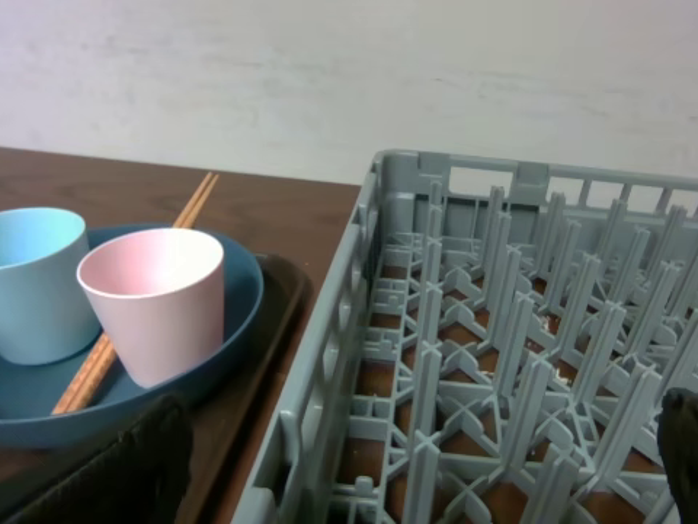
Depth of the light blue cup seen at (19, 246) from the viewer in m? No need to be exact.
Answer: About 0.31m
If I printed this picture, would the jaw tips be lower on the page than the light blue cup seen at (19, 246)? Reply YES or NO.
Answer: YES
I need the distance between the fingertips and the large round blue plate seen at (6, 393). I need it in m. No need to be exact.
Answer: About 0.32m
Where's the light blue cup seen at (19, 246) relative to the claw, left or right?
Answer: Left
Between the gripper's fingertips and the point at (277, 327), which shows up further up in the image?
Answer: The point at (277, 327)
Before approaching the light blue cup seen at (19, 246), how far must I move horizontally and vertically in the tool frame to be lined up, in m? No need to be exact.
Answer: Left 0.26m / down 0.05m
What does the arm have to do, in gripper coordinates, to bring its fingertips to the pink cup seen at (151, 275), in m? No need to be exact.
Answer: Left 0.17m / down 0.07m / forward 0.20m
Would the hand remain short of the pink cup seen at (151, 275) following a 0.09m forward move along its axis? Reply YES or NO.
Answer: YES
